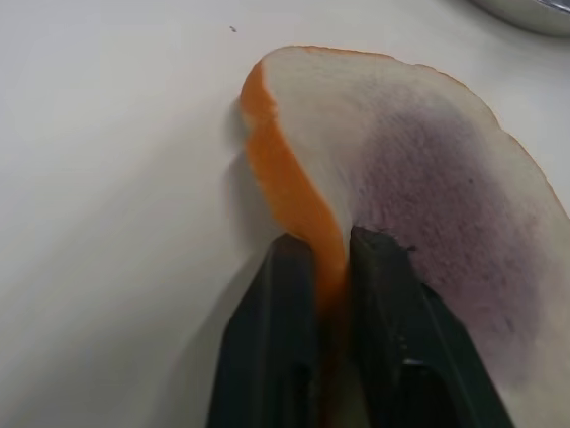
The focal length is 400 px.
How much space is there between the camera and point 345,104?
0.120 meters

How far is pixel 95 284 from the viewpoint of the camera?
0.093 meters

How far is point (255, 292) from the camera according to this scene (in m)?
0.074

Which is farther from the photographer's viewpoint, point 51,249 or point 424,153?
point 424,153

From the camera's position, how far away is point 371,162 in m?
0.112

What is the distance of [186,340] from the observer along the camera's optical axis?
0.091m

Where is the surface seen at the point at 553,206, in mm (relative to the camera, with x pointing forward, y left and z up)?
(128, -88, 2)

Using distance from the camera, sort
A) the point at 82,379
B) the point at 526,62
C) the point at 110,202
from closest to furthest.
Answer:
the point at 82,379
the point at 110,202
the point at 526,62

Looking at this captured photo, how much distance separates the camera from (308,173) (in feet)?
0.315

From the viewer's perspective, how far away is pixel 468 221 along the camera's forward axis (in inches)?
4.46

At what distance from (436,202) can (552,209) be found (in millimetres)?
46

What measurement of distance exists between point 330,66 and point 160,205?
7.0 cm

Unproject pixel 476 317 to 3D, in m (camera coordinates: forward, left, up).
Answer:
(0.099, -0.048, -0.026)

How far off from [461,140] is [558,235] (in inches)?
1.65

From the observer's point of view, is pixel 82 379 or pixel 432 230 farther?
pixel 432 230

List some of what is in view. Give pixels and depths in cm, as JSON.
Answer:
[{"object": "bread slice", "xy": [426, 182], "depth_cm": 11.6}]

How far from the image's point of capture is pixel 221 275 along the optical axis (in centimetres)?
10.0

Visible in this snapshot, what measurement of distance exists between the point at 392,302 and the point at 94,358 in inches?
2.49
